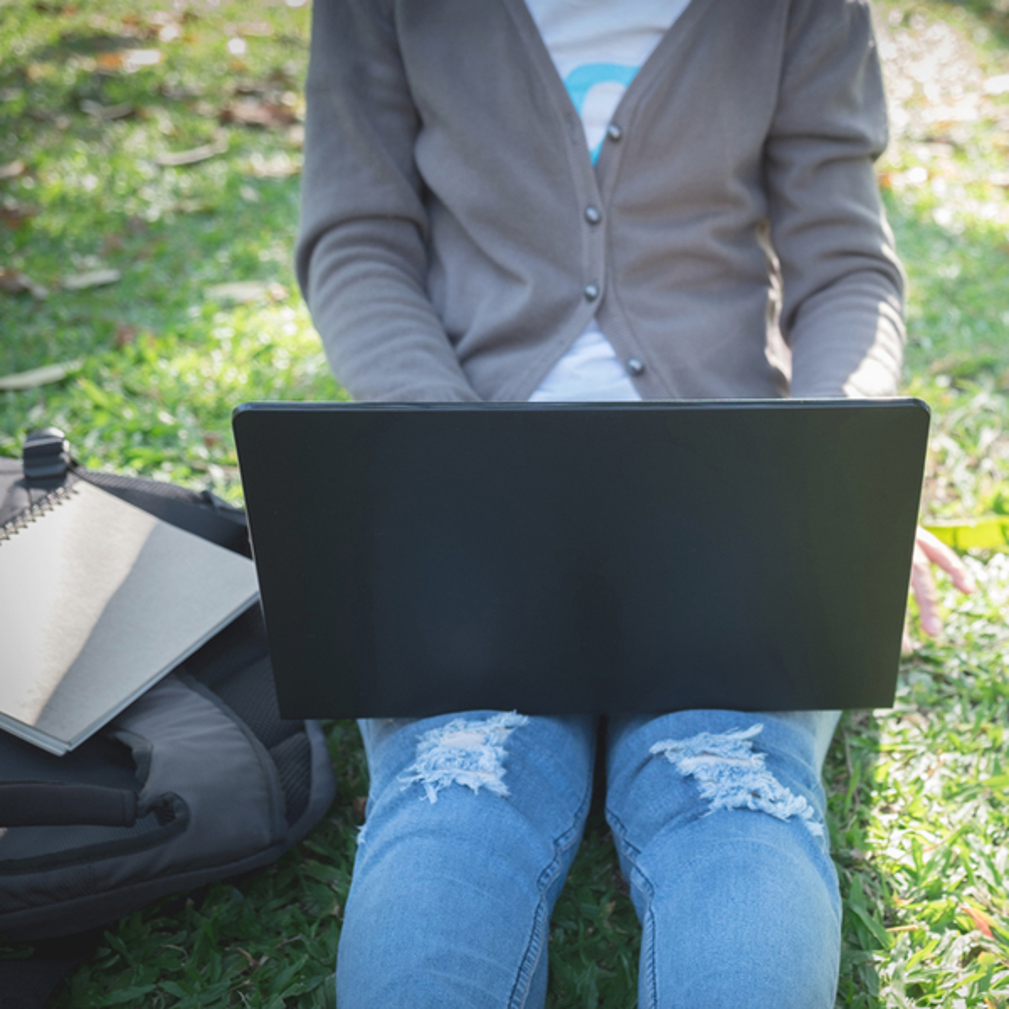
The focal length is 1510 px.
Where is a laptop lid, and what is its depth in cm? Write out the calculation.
Pixel: (582, 552)
Edges: (254, 557), (910, 552)
Apparent size = sqrt((910 - 254)**2 + (557 - 552)**2) = 656 px
Physical size ~ 31.8 cm
Depth = focal length * physical size / apparent size = 1510 * 31.8 / 656 = 73.2 cm
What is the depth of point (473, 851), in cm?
73.6
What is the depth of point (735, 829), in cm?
74.6
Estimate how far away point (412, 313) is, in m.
0.948
